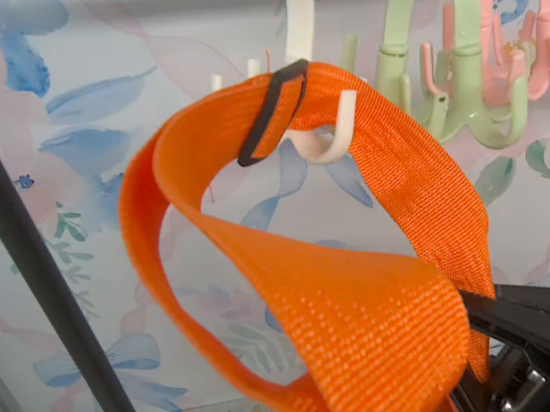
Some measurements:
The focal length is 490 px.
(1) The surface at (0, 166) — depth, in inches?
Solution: 10.5 inches
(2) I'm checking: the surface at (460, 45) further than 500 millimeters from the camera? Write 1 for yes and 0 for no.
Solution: 0
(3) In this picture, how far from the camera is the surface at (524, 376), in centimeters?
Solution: 19.4 centimeters
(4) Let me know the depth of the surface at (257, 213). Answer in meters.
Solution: 0.556 meters
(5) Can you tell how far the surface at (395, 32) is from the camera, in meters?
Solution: 0.225 meters
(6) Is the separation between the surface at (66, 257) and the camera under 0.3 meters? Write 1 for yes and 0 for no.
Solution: 0
